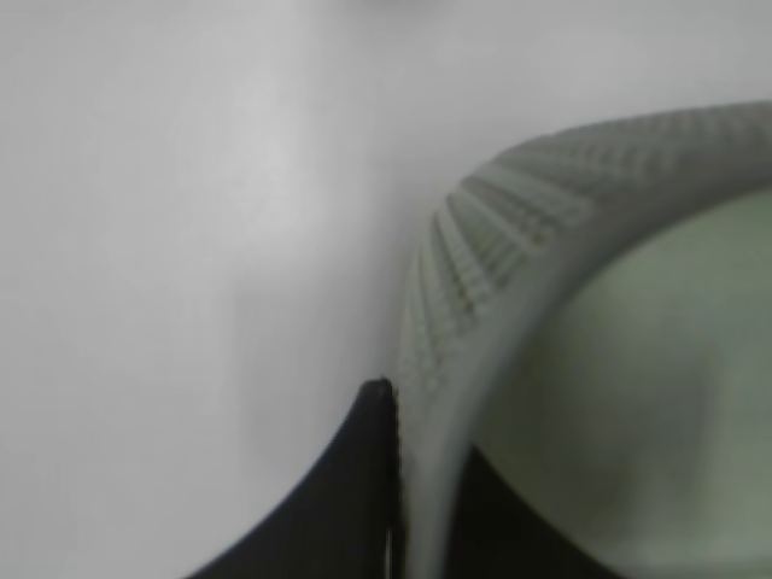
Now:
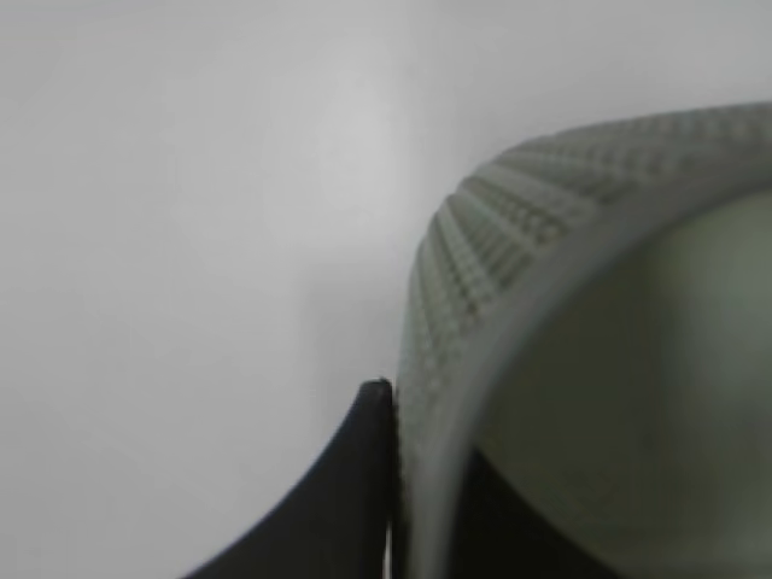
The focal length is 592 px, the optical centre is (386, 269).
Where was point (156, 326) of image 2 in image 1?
[34, 378]
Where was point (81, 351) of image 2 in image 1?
out of view
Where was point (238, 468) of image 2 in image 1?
[123, 523]
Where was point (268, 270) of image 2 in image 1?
[161, 321]
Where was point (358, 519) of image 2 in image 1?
on the gripper
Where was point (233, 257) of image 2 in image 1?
[123, 307]
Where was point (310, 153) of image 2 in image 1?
[209, 205]
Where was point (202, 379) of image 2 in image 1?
[85, 433]
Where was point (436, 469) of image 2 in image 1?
on the gripper
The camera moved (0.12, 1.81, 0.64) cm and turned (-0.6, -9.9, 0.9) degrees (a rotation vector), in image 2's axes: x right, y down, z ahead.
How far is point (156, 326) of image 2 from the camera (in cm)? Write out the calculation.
Match in image 1: (34, 378)
Lens distortion: small
Corrected for the turn = (34, 378) rotated by (0.6, 9.9, -0.9) degrees = (163, 367)
Parallax in y = 367 − 326 = 41 px
Pixels from centre = 367 − 269 = 98 px
Depth = (focal length × move down − pixels from centre × move ahead) / parallax = (592 × 1.81 − 98 × 0.64) / 41 = (1071.52 − 62.72) / 41 = 1008.8 / 41 = 24.6 cm
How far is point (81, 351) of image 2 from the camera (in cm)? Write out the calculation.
Match in image 1: out of view, so can't triangulate
Depth by eye ≈ 24.8 cm
